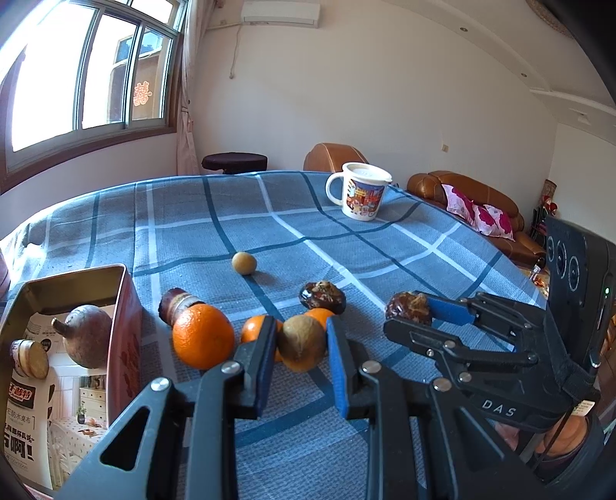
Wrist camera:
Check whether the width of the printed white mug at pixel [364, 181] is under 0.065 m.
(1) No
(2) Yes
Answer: (1) No
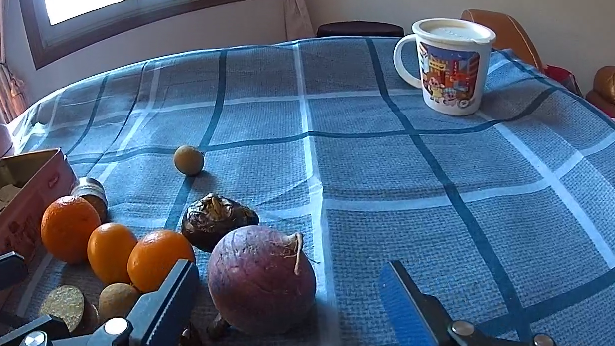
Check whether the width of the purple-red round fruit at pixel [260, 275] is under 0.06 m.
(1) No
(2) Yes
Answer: (2) Yes
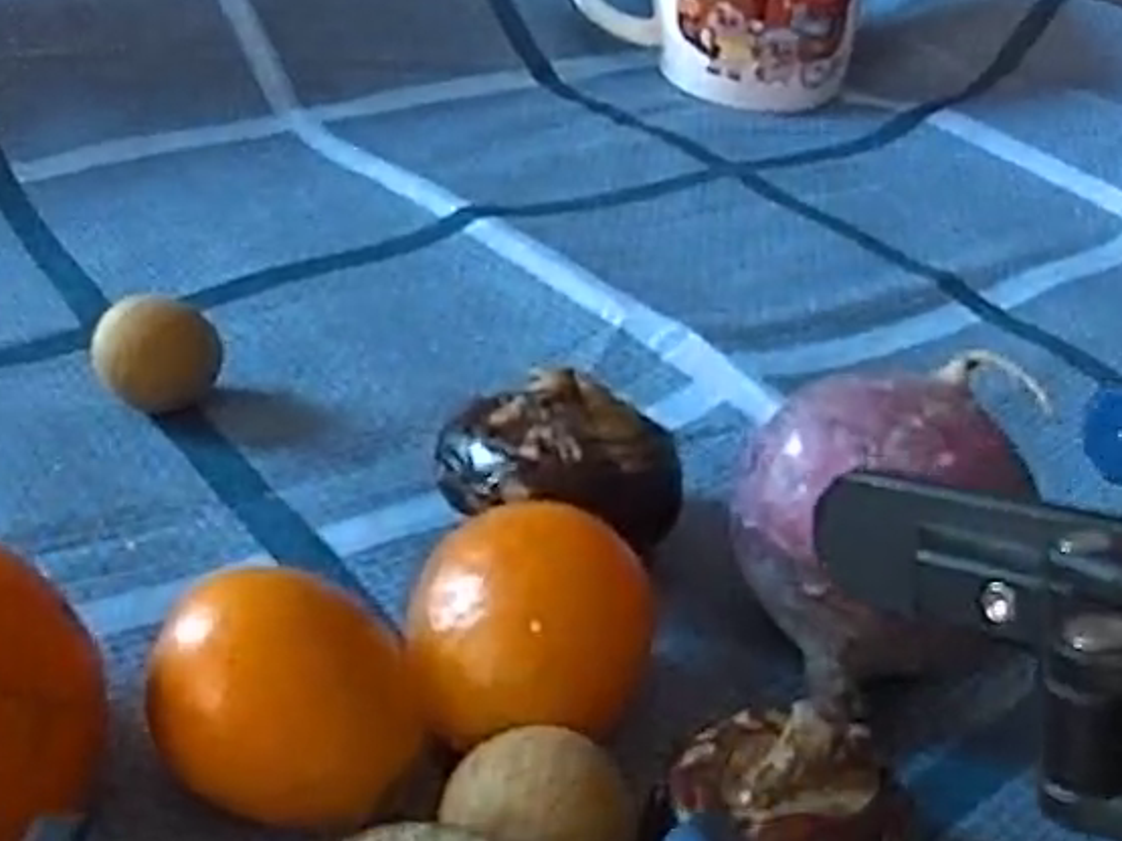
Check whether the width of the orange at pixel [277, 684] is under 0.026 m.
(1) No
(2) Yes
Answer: (1) No
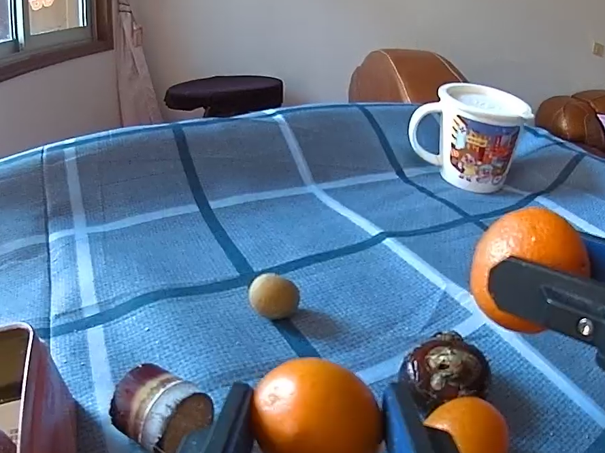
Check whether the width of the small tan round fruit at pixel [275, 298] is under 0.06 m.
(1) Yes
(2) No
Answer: (1) Yes
